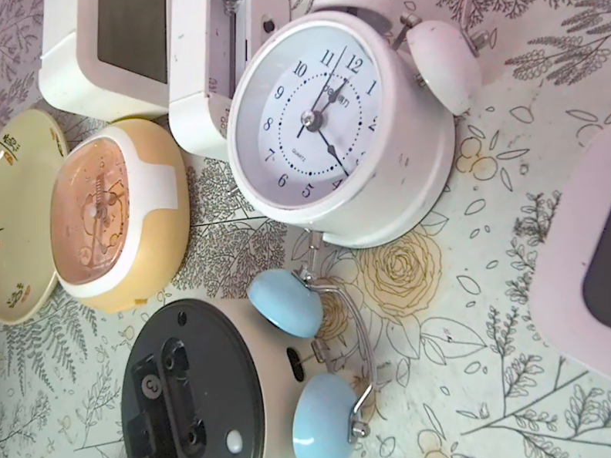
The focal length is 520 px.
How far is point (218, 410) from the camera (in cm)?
19.8
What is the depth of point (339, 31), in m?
0.187
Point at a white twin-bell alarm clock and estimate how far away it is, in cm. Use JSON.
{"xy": [341, 136], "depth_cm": 18.8}
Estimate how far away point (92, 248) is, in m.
0.306
